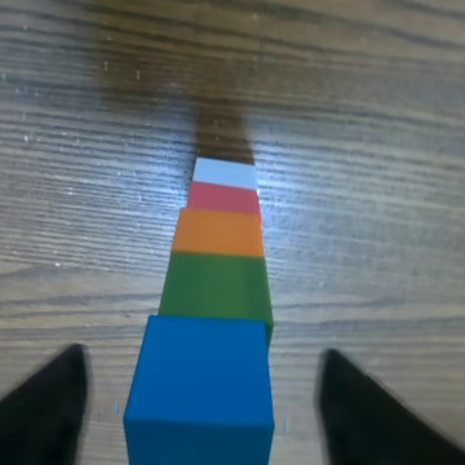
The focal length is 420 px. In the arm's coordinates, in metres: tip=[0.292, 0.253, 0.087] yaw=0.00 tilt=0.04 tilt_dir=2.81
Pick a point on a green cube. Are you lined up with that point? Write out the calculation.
Green cube: pixel (217, 288)
Where the gripper would land: (213, 198)
Offset right in the image ≈ 0.003 m
Offset up in the image ≈ 0.014 m (measured parallel to the ground, though from here the point appears below the landing spot)
Image right, in the arm's axes = (cos(yaw), sin(yaw)) = (cos(0.00), sin(0.00)) = (1.000, 0.000)
Image up, in the arm's axes = (-sin(yaw), cos(yaw)) = (0.000, 1.000)
Move = offset right · image right + offset up · image up = 0.003 · (1.000, 0.000) + 0.014 · (0.000, 1.000) = (0.003, 0.014) m
Goal = tip + move = (0.292, 0.253) + (0.003, 0.014) = (0.295, 0.267) m
Length of the move = √(0.003² + 0.014²) = 0.014 m
Lined up (within 0.02 m)? 0.014 < 0.02, so yes
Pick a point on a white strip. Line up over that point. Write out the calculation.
White strip: pixel (225, 173)
Where the gripper would land: (213, 198)
Offset right in the image ≈ 0.004 m
Offset up in the image ≈ 0.016 m
Image right, in the arm's axes = (cos(yaw), sin(yaw)) = (cos(0.00), sin(0.00)) = (1.000, 0.000)
Image up, in the arm's axes = (-sin(yaw), cos(yaw)) = (0.000, 1.000)
Move = offset right · image right + offset up · image up = 0.004 · (1.000, 0.000) + 0.016 · (0.000, 1.000) = (0.004, 0.016) m
Goal = tip + move = (0.292, 0.253) + (0.004, 0.016) = (0.296, 0.269) m
Length of the move = √(0.004² + 0.016²) = 0.016 m
Lined up before the move (within 0.02 m)? 0.016 < 0.02, so yes
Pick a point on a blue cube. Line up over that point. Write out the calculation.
Blue cube: pixel (199, 402)
Where the gripper would land: (213, 198)
Offset right in the image ≈ 0.000 m
Offset up in the image ≈ 0.012 m (measured parallel to the ground, though from here the point appears below the landing spot)
Image right, in the arm's axes = (cos(yaw), sin(yaw)) = (cos(0.00), sin(0.00)) = (1.000, 0.000)
Image up, in the arm's axes = (-sin(yaw), cos(yaw)) = (0.000, 1.000)
Move = offset right · image right + offset up · image up = 0.000 · (1.000, 0.000) + 0.012 · (0.000, 1.000) = (0.000, 0.012) m
Goal = tip + move = (0.292, 0.253) + (0.000, 0.012) = (0.292, 0.265) m
Length of the move = √(0.000² + 0.012²) = 0.012 m
Lined up before the move (within 0.02 m)? 0.012 < 0.02, so yes
